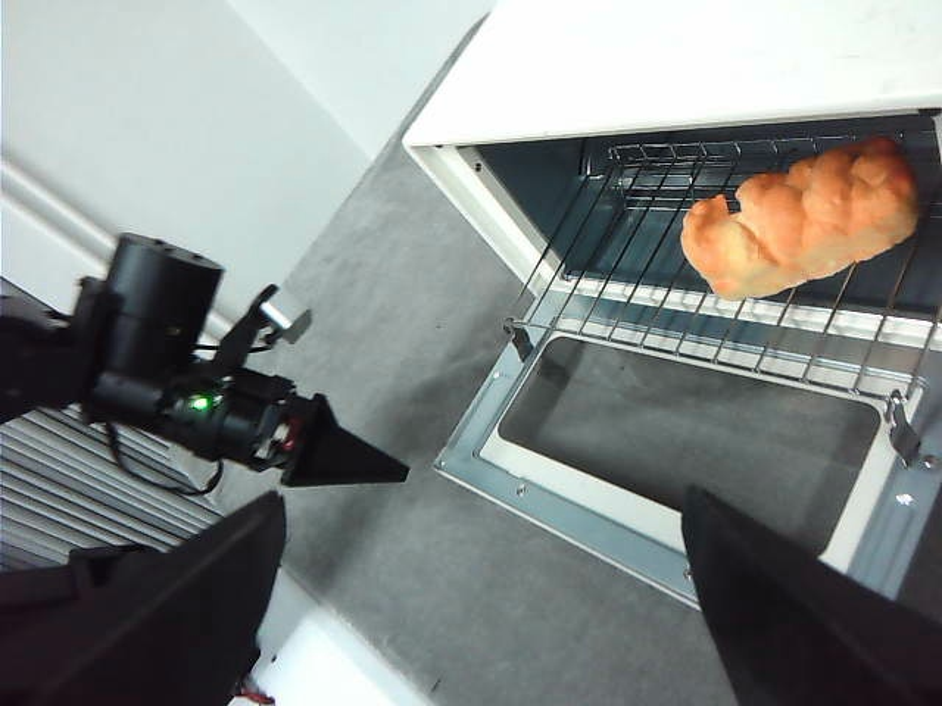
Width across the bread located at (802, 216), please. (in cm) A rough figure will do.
About 5 centimeters across.
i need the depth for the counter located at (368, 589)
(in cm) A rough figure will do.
I'd estimate 51 centimeters.
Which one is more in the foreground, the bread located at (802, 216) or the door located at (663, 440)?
The bread, by the look of it.
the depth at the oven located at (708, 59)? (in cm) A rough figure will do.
Somewhere near 28 centimeters.
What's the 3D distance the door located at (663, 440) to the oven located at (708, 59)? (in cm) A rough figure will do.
24 centimeters
